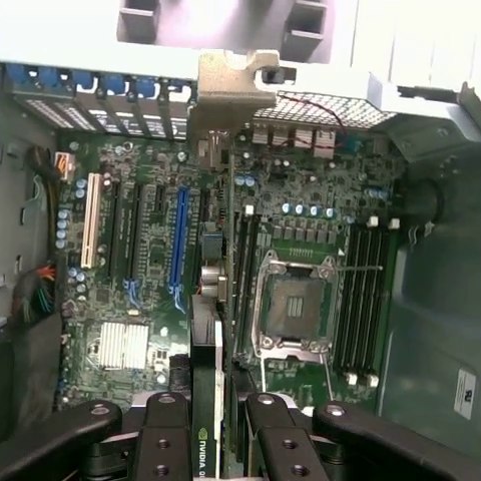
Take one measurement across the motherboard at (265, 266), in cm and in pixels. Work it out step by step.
Actual size ≈ 31.3 cm
Opposite edges: (58, 267), (392, 266)
Size in the image = √((392 - 58)² + (267 - 266)²) = 334 px
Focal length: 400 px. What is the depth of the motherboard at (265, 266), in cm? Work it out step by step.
Distance = focal length × actual size / size in the image = 400 × 31.3 / 334 = 37.5 cm
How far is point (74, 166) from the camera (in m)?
0.361
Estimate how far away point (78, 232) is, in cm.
36.8
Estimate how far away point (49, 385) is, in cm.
33.9
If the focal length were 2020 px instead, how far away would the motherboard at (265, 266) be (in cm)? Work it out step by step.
Distance = focal length × actual size / size in the image = 2020 × 31.3 / 334 = 189.3 cm
